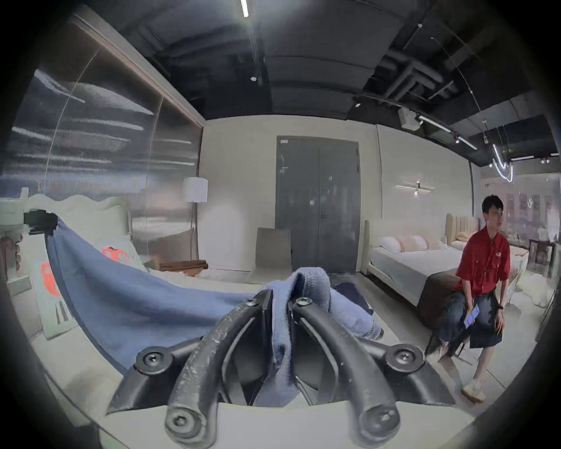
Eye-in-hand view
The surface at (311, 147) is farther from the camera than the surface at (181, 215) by 1.1 ft.
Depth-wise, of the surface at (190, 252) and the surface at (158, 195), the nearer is the surface at (158, 195).
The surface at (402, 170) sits 8.2 ft from the camera.
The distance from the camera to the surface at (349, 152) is 8.3 ft.
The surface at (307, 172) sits 8.5 ft from the camera.
